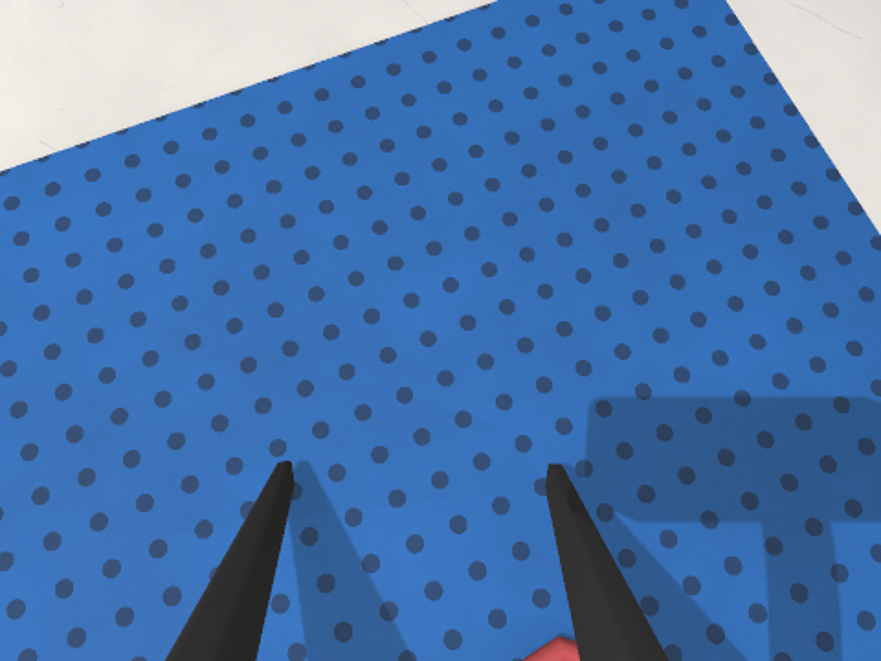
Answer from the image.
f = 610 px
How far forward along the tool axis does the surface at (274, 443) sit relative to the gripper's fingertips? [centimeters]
0.8 cm
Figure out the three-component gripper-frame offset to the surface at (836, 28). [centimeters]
13.1 cm to the right; 9.3 cm up; 10.3 cm forward
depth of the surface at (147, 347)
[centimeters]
16.2 cm
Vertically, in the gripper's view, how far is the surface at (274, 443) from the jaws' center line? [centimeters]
0.3 cm up
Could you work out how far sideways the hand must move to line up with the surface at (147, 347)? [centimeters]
7.2 cm to the left
